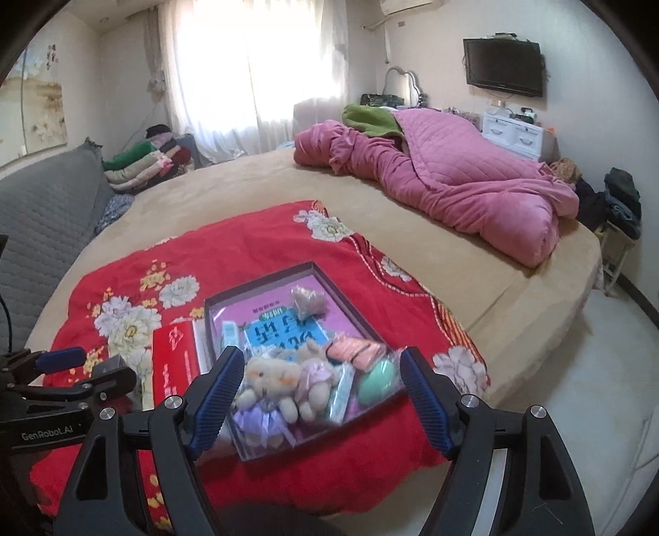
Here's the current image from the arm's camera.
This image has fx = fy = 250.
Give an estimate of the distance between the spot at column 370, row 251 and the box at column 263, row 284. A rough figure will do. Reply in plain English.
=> approx 23 cm
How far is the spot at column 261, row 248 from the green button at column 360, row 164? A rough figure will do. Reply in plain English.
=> I can't answer that: there isn't a green button in the photo.
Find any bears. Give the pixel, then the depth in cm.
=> column 276, row 379, 25 cm
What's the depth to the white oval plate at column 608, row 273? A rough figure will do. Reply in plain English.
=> The camera can't see the white oval plate from here.
